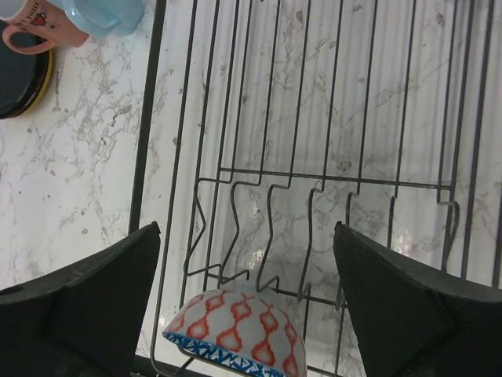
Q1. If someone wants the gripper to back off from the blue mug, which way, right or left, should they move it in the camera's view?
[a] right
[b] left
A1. a

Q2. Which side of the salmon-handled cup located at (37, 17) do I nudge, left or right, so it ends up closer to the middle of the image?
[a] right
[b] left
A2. b

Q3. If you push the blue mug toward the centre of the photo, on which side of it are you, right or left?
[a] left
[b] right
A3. a

